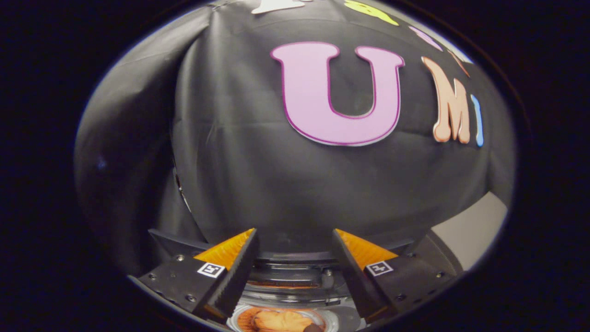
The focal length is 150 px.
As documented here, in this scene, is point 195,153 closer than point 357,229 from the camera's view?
Yes

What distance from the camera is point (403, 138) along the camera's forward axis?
30.3cm

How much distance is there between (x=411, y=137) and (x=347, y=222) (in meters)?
0.31

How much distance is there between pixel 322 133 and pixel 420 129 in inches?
10.84

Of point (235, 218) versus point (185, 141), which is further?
point (235, 218)

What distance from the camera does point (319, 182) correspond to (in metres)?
0.34

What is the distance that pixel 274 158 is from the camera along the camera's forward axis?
324 mm

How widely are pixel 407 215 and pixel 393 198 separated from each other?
112 millimetres

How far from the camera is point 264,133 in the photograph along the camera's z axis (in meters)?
0.31

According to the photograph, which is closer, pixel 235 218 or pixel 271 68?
pixel 271 68

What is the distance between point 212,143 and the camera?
29.4cm

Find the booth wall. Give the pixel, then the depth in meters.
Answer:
(258, 175), 0.334 meters

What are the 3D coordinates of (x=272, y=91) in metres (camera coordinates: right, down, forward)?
(-0.056, -0.196, 0.275)

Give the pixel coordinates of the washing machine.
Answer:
(295,276)

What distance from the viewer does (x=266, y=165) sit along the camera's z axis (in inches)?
12.92

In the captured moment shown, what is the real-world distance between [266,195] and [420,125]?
1.496 feet

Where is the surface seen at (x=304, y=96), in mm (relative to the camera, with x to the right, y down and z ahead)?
(12, -181, 278)

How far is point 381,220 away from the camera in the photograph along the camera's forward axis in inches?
14.84

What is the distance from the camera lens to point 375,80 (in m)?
0.25
